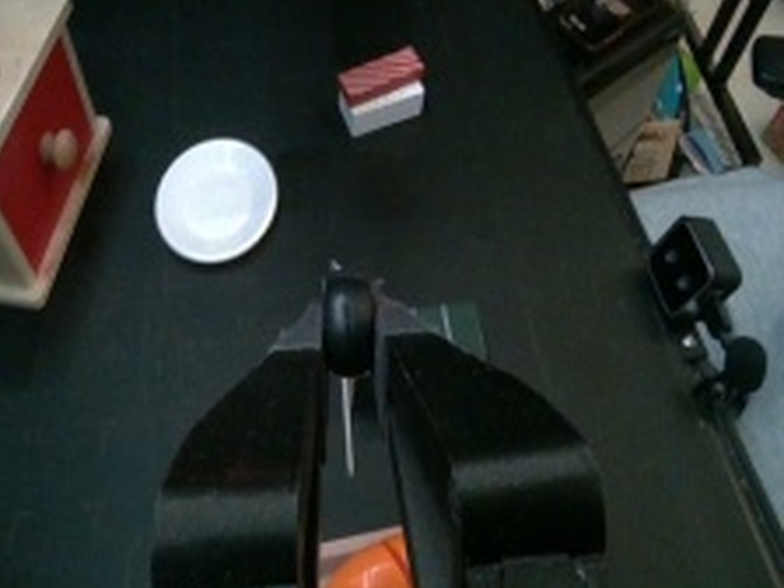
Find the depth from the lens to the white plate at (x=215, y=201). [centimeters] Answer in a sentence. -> Looking through the camera, the white plate at (x=215, y=201) is about 44.8 cm away.
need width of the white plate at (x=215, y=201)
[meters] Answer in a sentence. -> The estimated width of the white plate at (x=215, y=201) is 0.097 m.
